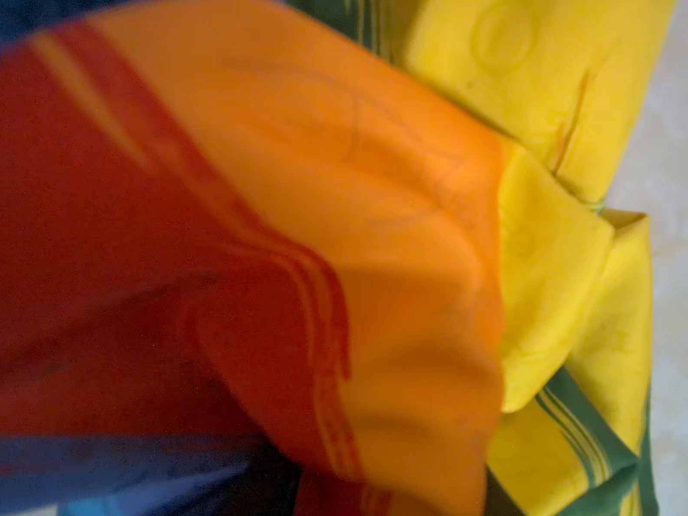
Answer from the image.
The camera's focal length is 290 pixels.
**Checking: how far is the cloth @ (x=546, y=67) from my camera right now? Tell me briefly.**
0.083 m from the camera.

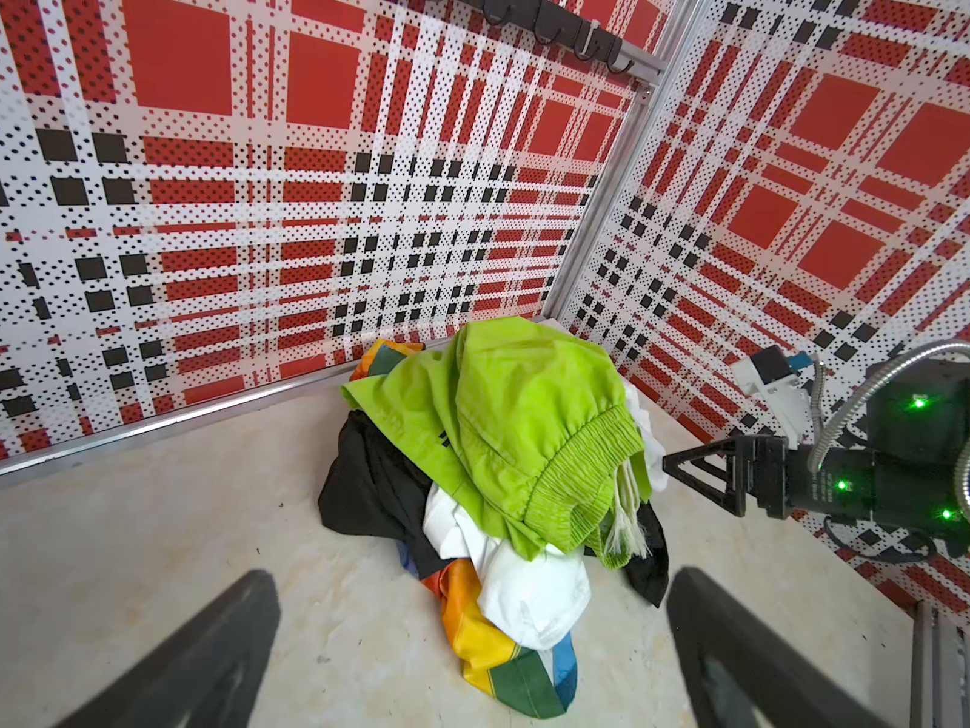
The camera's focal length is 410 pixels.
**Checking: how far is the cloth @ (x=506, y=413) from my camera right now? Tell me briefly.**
0.395 m from the camera.

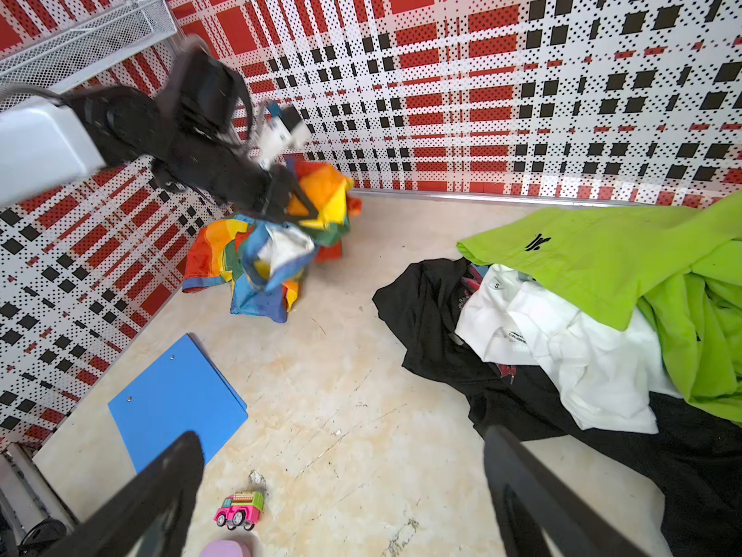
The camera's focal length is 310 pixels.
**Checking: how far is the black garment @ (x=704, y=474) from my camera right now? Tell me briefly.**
0.268 m from the camera.

